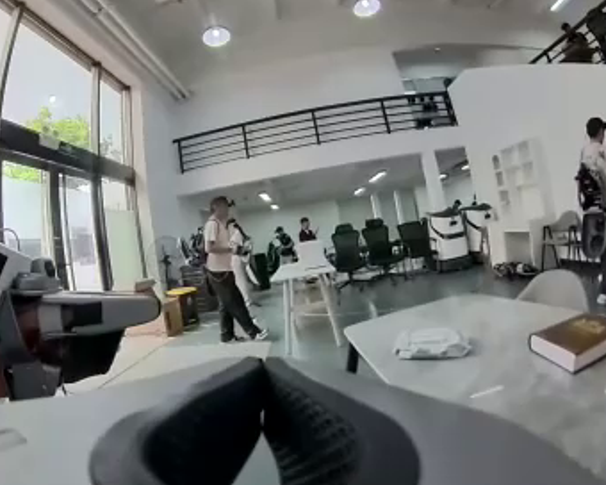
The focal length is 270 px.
Range to the pack at (434, 341)? Answer: Approximately 0.71 metres
Tell me the distance from the viewpoint to the spot at pixel (357, 122). Answer: Approximately 5.50 metres
Determine the distance from the pack at (434, 341) to the spot at pixel (223, 345). Answer: Approximately 2.77 metres
Along the viewing direction, how far away is the spot at pixel (196, 352)? Answer: Approximately 2.81 metres
What's the distance to the spot at pixel (439, 202) from the camera position? Answer: Approximately 5.41 metres
I'd like to know how much farther the spot at pixel (229, 52) is than the spot at pixel (116, 86) from where the camera is. Answer: Approximately 1.54 metres
Report the depth value at the spot at pixel (77, 172). Answer: Approximately 2.80 metres
